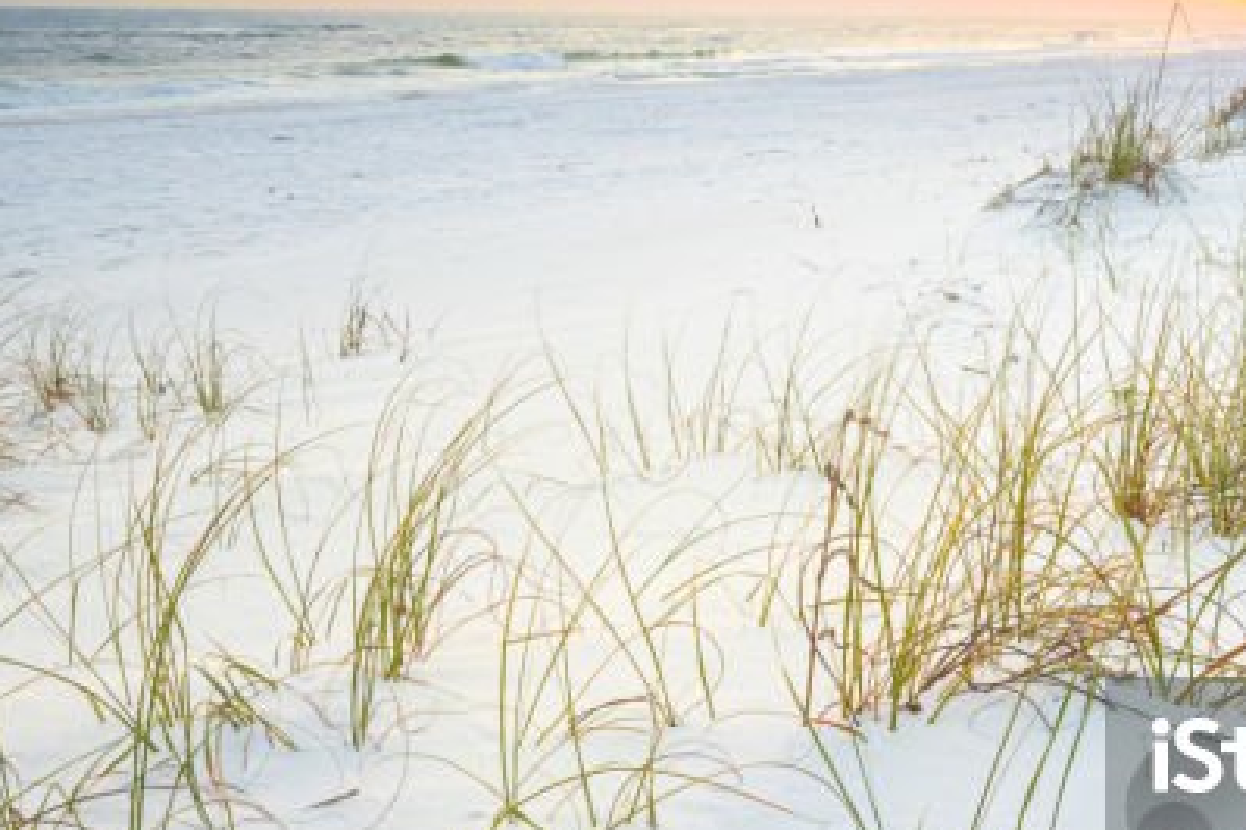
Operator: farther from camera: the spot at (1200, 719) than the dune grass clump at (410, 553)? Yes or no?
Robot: no
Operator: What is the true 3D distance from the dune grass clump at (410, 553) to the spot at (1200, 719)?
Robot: approximately 0.94 meters
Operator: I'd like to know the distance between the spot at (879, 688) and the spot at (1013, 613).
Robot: approximately 0.18 meters
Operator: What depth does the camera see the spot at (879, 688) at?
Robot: approximately 1.55 meters
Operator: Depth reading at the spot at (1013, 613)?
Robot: approximately 1.59 meters
